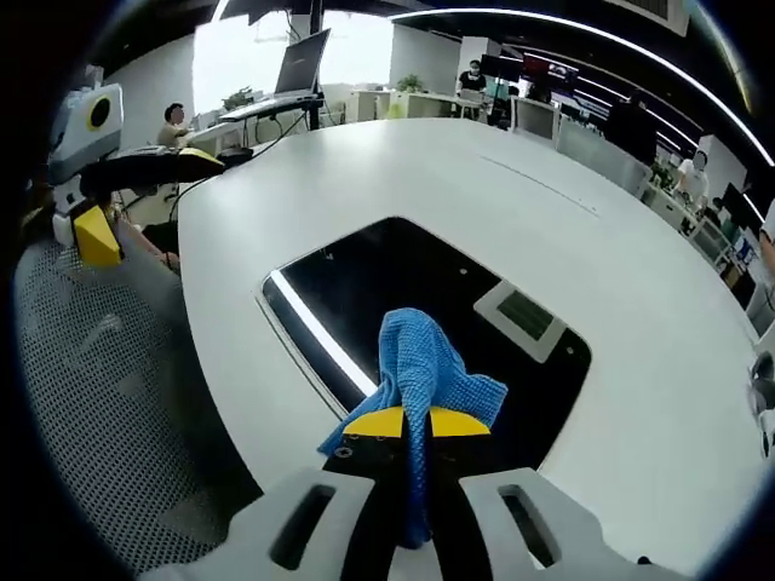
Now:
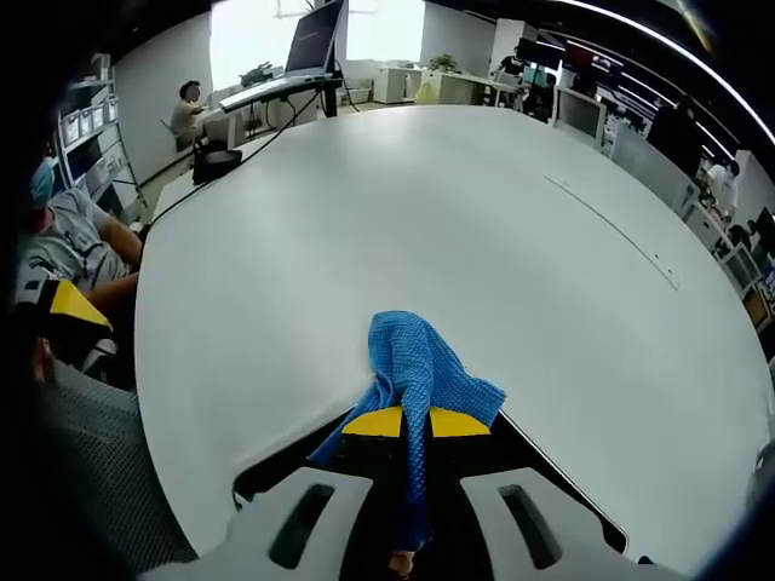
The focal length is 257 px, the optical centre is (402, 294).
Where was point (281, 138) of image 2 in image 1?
[281, 143]
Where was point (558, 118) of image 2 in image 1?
[517, 125]
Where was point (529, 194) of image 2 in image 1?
[465, 164]
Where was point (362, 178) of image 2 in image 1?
[348, 159]
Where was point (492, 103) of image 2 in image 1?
[457, 117]
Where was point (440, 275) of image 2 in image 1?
[399, 194]
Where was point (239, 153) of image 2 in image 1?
[250, 149]
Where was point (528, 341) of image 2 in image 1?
[456, 217]
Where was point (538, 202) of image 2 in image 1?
[471, 168]
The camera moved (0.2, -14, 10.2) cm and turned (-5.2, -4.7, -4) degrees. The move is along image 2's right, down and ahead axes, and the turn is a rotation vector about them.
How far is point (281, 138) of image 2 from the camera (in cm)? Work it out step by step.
Match in image 1: (281, 143)
Lens distortion: too large to triangulate
Depth ≈ 39.9 cm
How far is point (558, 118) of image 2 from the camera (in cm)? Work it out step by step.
Match in image 1: (517, 125)
Lens distortion: too large to triangulate
Depth ≈ 129.9 cm
